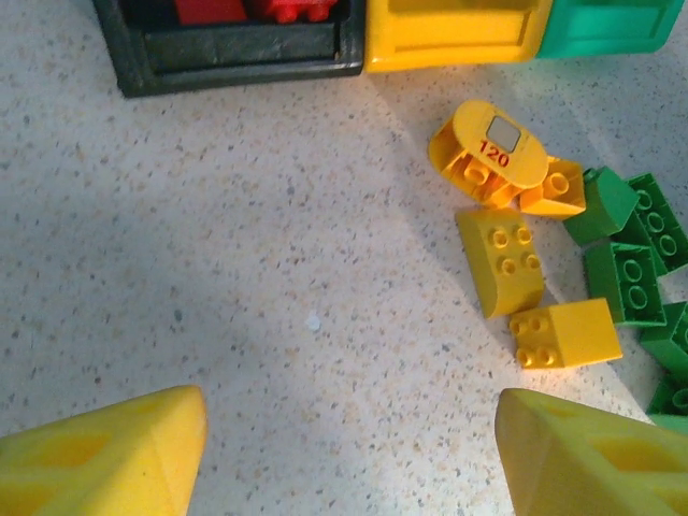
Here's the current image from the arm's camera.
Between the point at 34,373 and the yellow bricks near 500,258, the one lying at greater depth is the yellow bricks near 500,258.
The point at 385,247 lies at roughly 9 inches from the camera.
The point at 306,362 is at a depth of 8 inches.
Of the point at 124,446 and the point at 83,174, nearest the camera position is the point at 124,446.
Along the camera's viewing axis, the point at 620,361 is 10 inches out.
